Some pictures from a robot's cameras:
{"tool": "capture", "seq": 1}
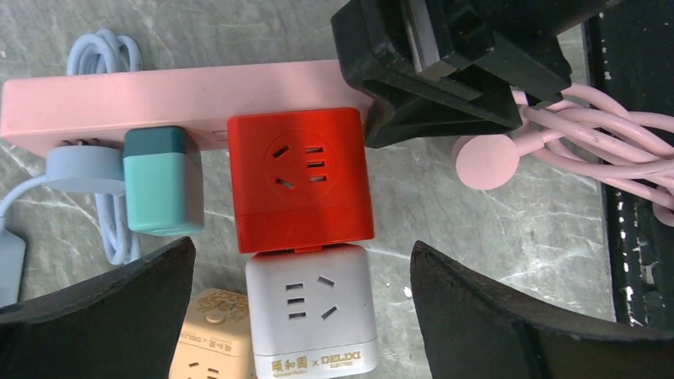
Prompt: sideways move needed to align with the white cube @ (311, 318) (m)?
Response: right 0.004

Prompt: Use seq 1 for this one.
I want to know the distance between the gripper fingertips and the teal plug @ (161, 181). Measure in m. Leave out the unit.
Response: 0.066

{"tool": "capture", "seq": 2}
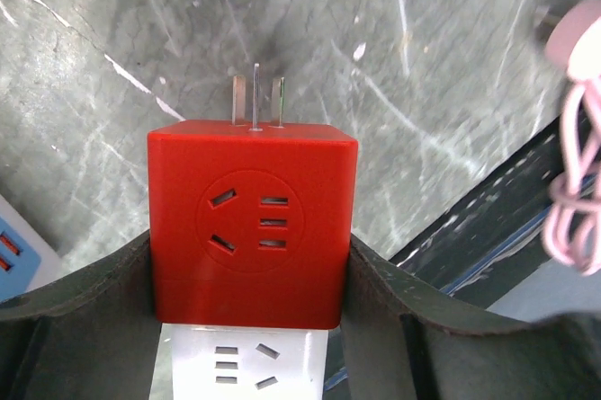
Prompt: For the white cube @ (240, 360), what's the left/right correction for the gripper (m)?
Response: left 0.004

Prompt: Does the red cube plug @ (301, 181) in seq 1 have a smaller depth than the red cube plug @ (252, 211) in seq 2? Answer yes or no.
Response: No

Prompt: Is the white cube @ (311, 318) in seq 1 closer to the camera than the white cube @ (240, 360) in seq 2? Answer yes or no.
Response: No

